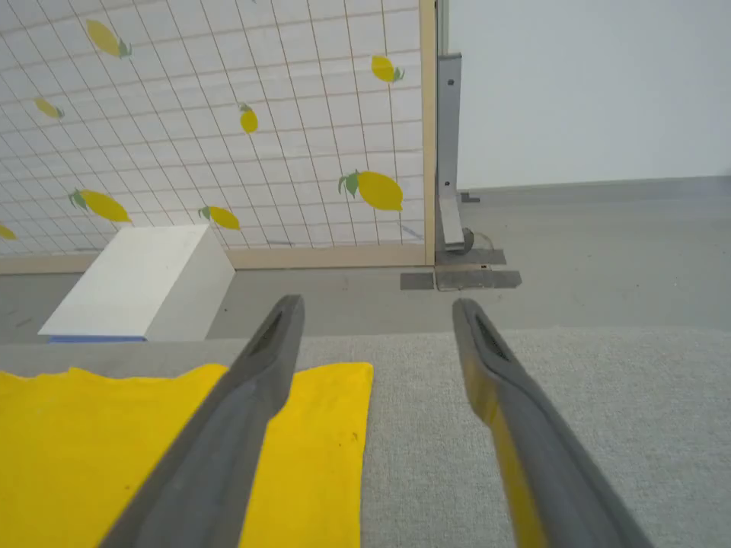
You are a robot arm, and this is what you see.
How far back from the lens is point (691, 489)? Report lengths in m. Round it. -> Approximately 0.19 meters.
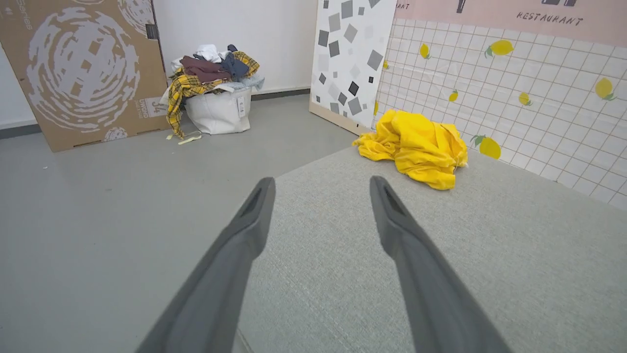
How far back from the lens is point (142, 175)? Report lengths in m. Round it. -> Approximately 1.01 meters.
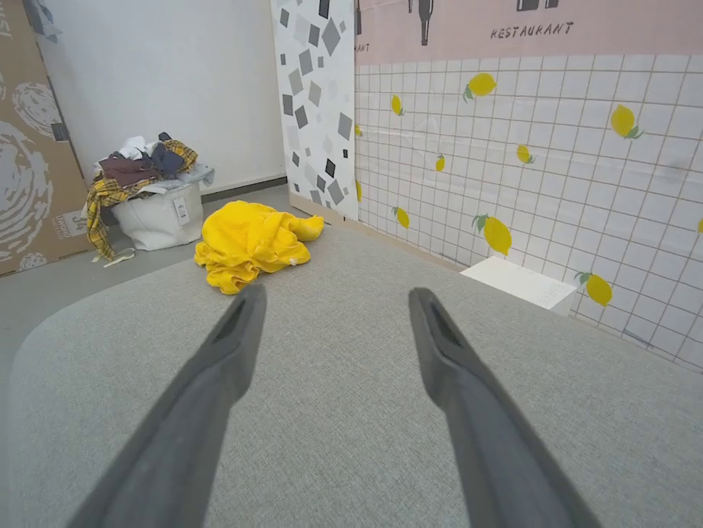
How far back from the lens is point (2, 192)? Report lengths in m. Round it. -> Approximately 1.22 meters.
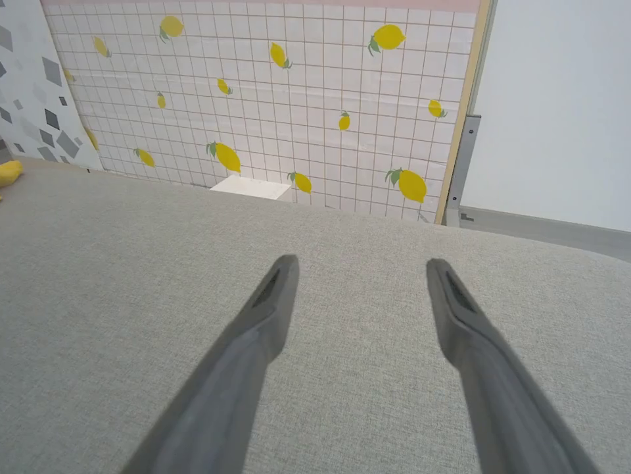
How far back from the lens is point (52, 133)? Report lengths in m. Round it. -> Approximately 1.31 meters.
